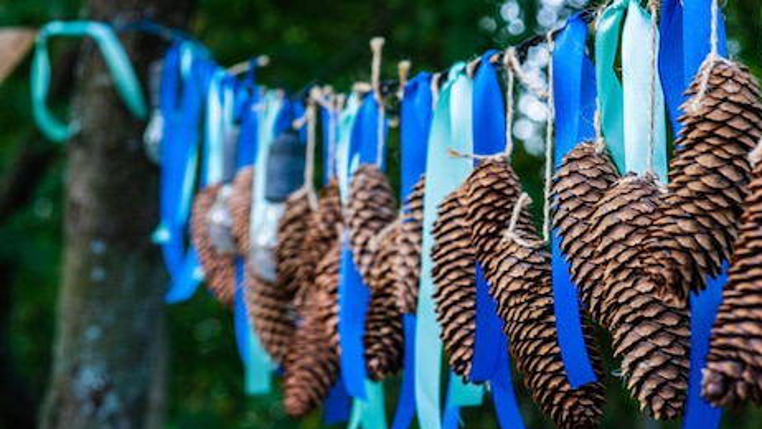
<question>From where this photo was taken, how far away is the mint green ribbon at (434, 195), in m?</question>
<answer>Around 0.983 m.</answer>
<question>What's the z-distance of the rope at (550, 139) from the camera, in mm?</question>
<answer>914 mm.</answer>
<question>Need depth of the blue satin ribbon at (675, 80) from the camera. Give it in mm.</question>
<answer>The camera is 849 mm from the blue satin ribbon at (675, 80).</answer>
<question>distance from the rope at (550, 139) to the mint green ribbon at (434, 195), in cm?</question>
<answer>9.8 cm or so.</answer>
